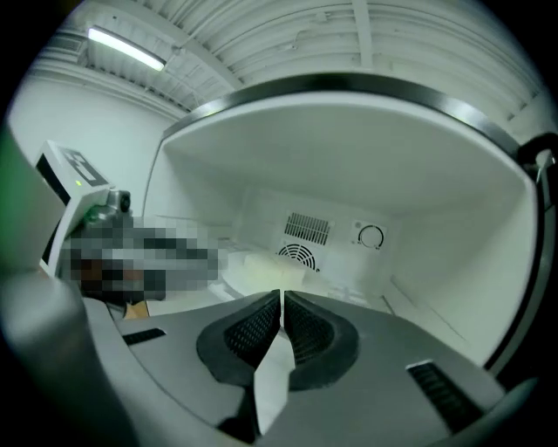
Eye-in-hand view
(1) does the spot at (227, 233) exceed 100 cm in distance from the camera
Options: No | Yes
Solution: No
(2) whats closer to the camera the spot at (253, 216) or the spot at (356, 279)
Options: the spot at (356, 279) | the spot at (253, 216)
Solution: the spot at (356, 279)
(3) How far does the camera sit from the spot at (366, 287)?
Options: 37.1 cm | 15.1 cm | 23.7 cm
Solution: 37.1 cm
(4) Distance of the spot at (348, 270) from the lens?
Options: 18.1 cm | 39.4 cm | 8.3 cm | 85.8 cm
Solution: 39.4 cm
